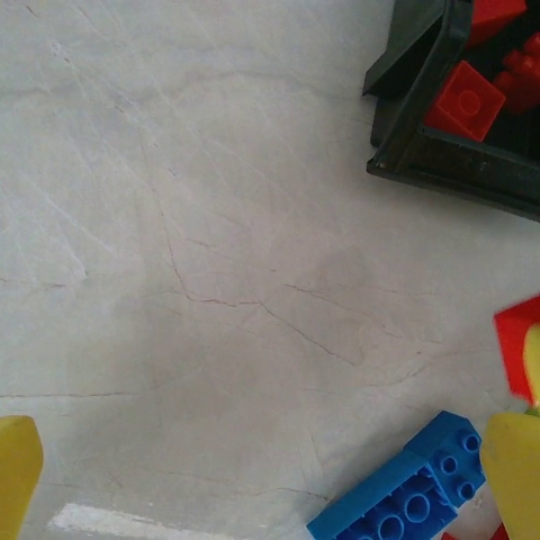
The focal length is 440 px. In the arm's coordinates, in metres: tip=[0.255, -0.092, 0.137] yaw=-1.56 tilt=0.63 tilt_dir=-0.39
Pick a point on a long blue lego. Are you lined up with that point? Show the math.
Long blue lego: pixel (404, 501)
Going straight down, the gripper lands at: (190, 375)
Error right in the picture ≈ 0.096 m
Error up in the picture ≈ -0.059 m
Picture right, in the arm's axes = (cos(yaw), sin(yaw)) = (cos(-1.56), sin(-1.56)) = (0.011, -1.000)
Picture up, in the arm's axes = (-sin(yaw), cos(yaw)) = (1.000, 0.011)
Move = error right × picture right + error up × picture up = 0.096 × (0.011, -1.000) + (-0.059) × (1.000, 0.011) = (-0.058, -0.097) m
New position = tip + move = (0.255, -0.092) + (-0.058, -0.097) = (0.197, -0.189) m
Length of the move = √((-0.058)² + (-0.097)²) = 0.113 m
Lined up (within 0.02 m)? 0.113 ≥ 0.02, so no
